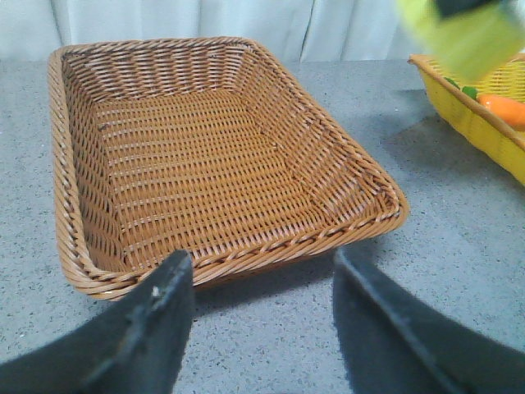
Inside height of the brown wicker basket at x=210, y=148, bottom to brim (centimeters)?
6

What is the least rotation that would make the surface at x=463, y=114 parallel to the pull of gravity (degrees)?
27

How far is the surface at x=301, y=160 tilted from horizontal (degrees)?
62

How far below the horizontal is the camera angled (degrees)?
42

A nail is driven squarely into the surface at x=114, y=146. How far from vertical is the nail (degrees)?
1

